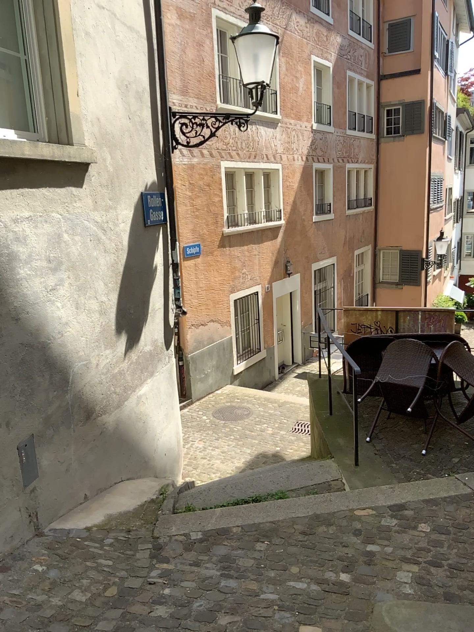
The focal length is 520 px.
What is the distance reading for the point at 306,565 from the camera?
118 inches

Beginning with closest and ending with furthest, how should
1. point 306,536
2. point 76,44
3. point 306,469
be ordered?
1. point 306,536
2. point 76,44
3. point 306,469

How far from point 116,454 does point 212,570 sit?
1.72 meters

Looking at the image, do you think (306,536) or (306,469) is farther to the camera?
(306,469)

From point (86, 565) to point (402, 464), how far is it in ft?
8.67

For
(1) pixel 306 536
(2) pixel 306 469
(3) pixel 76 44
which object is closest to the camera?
(1) pixel 306 536

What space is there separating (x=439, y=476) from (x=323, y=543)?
134 cm

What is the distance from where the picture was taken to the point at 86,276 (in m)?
3.87

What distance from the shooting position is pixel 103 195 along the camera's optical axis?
405cm

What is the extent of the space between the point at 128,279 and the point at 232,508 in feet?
6.83

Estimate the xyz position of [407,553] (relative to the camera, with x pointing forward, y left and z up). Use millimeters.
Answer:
(3070, -991, -1397)

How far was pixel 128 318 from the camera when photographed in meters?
4.59

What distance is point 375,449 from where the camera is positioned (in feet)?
15.8

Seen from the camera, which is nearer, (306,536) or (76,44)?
(306,536)

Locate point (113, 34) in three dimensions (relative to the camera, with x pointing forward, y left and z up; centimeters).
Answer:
(420, 99, 223)

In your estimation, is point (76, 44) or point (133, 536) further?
point (76, 44)

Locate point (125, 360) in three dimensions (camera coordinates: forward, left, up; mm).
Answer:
(4566, 975, -403)

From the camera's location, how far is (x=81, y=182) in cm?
366

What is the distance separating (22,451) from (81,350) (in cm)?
88

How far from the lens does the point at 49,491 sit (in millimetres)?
3475

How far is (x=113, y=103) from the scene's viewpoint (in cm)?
421

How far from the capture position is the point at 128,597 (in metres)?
2.71

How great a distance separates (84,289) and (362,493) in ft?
8.36
